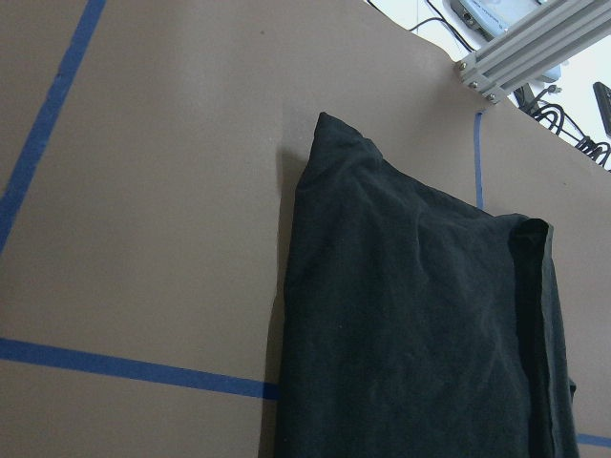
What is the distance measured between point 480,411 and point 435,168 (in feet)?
0.768

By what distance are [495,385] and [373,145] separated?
23.4 cm

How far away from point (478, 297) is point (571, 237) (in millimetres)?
256

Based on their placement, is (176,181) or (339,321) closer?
(176,181)

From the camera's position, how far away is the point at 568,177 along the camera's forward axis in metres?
0.617

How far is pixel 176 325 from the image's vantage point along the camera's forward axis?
0.888 ft

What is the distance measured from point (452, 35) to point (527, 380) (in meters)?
0.601

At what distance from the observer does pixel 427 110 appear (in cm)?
47.9

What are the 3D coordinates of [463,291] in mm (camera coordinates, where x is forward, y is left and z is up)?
(390, -138, -53)

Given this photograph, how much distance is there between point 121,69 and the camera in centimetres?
30.0

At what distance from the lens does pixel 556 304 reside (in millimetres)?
471

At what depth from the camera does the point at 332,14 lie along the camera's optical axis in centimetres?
44.0

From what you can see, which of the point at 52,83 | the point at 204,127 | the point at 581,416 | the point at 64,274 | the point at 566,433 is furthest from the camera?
the point at 581,416

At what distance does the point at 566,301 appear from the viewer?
0.524m

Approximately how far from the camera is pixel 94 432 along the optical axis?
0.761ft

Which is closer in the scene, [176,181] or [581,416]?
[176,181]

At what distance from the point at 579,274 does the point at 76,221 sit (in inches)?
22.21

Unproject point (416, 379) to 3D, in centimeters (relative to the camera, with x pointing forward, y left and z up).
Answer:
(34.5, -8.6, -11.5)

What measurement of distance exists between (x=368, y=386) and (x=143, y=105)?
9.95 inches

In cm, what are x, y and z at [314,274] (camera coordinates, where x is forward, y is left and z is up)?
(32.3, -0.6, -3.1)

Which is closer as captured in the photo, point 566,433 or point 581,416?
point 566,433

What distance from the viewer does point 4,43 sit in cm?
26.4

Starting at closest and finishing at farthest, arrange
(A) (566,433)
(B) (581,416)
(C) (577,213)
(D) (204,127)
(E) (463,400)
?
(D) (204,127), (E) (463,400), (A) (566,433), (B) (581,416), (C) (577,213)
